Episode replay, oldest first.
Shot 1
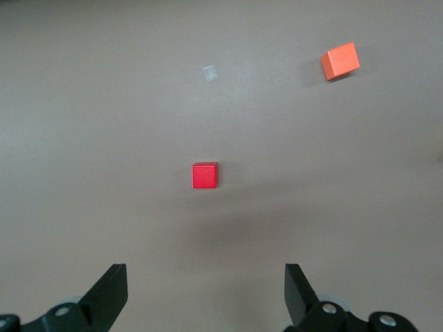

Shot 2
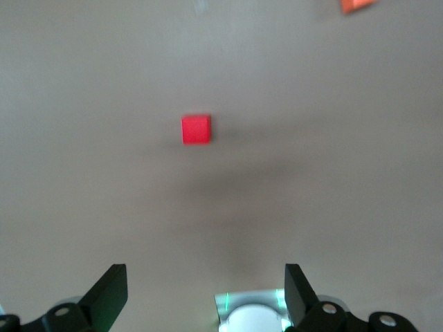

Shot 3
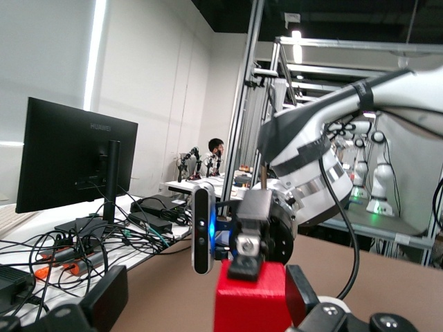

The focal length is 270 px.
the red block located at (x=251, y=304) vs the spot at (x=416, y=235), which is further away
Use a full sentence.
Looking at the red block located at (x=251, y=304) and the spot at (x=416, y=235), the one further back is the spot at (x=416, y=235).
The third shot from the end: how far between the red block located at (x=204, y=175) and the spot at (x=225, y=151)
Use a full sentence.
The actual distance between the red block located at (x=204, y=175) and the spot at (x=225, y=151) is close to 3.2 inches.
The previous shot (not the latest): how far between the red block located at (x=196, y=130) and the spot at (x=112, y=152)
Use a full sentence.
The segment joining the red block located at (x=196, y=130) and the spot at (x=112, y=152) has a length of 7.9 inches.
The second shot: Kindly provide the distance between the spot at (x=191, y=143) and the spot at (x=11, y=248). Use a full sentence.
The actual distance between the spot at (x=191, y=143) and the spot at (x=11, y=248) is close to 21.4 inches.
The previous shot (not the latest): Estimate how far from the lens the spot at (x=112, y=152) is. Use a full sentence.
From where the picture was taken, the spot at (x=112, y=152) is about 21.8 inches away.
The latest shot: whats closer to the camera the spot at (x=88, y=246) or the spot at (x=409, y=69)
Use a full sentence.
Of the two, the spot at (x=88, y=246) and the spot at (x=409, y=69), the one nearest the camera is the spot at (x=409, y=69).
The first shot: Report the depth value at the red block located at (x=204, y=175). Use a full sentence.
The distance between the lens and the red block located at (x=204, y=175) is 21.5 inches.
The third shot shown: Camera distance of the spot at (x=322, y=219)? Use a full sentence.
From the lens, the spot at (x=322, y=219) is about 18.0 inches away.
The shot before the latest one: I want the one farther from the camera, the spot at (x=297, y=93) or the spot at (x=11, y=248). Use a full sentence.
Between the spot at (x=297, y=93) and the spot at (x=11, y=248), the greater distance from the camera belongs to the spot at (x=11, y=248).
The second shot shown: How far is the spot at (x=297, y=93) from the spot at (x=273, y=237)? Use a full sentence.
The 3D distance between the spot at (x=297, y=93) and the spot at (x=273, y=237) comes to 12.4 inches.
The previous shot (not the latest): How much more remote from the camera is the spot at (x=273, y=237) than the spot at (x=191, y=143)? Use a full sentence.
How much farther the spot at (x=273, y=237) is than the spot at (x=191, y=143) from the camera: 4.6 inches.
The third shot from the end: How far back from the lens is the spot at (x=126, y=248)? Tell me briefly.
The spot at (x=126, y=248) is at a depth of 25.1 inches.
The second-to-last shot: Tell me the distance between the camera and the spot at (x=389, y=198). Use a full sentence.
The estimated depth of the spot at (x=389, y=198) from the camera is 22.0 inches.
